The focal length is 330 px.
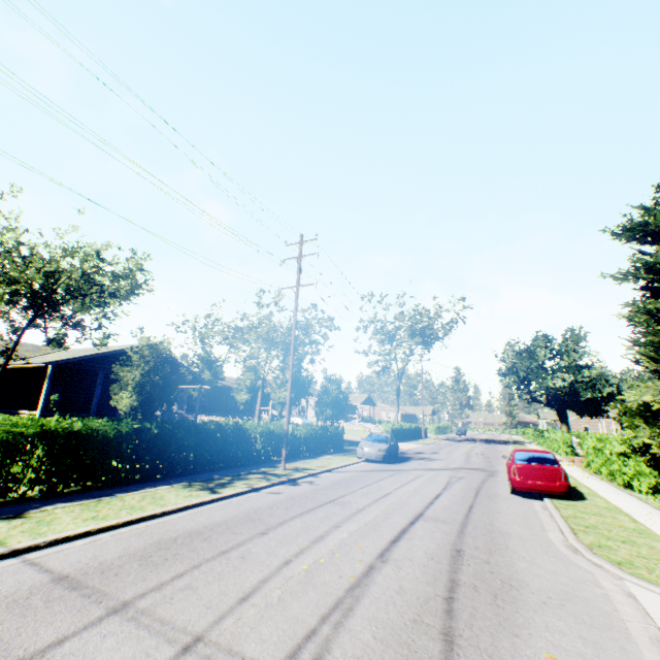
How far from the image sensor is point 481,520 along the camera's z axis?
8.98 metres

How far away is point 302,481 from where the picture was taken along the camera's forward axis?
1323 cm

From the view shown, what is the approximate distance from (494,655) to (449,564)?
7.92 ft

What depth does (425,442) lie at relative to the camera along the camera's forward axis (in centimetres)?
3938

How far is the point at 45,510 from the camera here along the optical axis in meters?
7.62

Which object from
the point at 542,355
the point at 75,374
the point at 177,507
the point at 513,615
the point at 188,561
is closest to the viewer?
the point at 513,615

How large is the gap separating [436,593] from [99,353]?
66.7ft

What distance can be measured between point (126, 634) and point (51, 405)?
40.1 m

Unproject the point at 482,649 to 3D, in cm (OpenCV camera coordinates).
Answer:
(174, 366, 378)

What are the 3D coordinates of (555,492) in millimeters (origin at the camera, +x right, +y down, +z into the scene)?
(7842, 5652, 11484)

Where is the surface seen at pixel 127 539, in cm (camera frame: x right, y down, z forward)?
(-398, 412, 648)

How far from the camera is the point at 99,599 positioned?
4.41 metres

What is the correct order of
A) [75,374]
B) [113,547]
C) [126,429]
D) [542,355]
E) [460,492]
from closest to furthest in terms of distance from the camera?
[113,547] < [126,429] < [460,492] < [75,374] < [542,355]

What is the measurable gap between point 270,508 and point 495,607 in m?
6.02

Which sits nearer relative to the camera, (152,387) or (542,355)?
(152,387)

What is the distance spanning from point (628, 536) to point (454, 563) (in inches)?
204

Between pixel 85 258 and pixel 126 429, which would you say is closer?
pixel 126 429

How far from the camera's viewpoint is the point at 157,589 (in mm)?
4730

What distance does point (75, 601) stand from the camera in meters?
4.34

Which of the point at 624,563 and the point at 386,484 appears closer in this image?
the point at 624,563

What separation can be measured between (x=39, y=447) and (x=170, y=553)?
571cm

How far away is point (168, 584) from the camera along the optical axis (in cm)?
488

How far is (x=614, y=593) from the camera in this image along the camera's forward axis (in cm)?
523
